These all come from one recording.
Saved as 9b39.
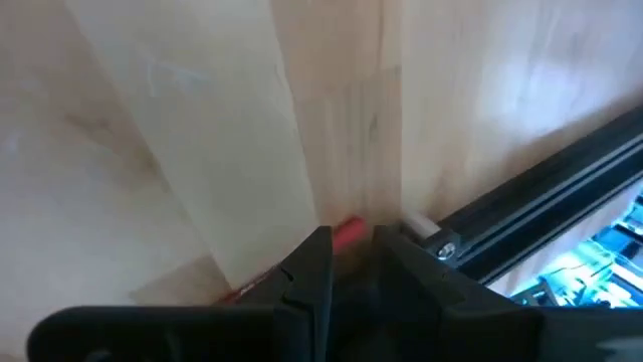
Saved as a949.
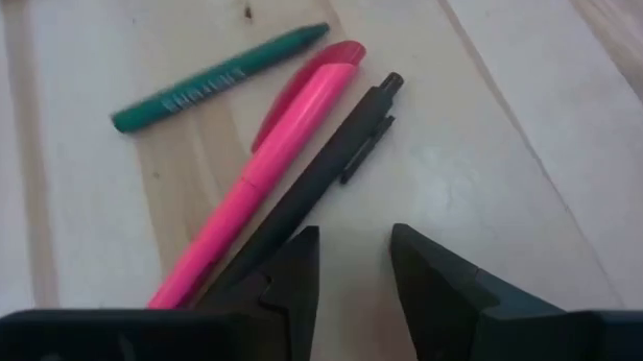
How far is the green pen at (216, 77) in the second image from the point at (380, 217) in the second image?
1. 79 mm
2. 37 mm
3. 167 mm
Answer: 1. 79 mm
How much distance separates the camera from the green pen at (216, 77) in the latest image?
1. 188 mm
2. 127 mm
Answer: 2. 127 mm
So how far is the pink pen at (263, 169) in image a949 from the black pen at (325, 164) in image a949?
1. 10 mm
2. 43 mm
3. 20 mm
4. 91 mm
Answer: 3. 20 mm
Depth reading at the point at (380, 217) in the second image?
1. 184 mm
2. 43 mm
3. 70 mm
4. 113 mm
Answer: 4. 113 mm
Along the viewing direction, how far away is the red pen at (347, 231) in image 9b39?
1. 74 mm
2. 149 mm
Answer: 2. 149 mm
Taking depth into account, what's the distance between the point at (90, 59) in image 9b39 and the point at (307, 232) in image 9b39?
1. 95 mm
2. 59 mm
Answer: 1. 95 mm
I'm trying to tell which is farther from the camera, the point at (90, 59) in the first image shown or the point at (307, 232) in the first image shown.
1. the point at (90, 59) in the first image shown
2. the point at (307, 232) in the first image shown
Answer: 2. the point at (307, 232) in the first image shown
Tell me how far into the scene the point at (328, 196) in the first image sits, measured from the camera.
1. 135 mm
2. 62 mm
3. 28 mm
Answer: 1. 135 mm
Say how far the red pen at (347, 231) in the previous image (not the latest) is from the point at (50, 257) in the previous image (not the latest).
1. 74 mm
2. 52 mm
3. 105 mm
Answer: 3. 105 mm
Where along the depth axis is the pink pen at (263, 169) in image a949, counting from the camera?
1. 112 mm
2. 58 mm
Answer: 1. 112 mm
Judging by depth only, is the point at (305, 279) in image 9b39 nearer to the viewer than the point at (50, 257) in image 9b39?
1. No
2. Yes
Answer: 2. Yes
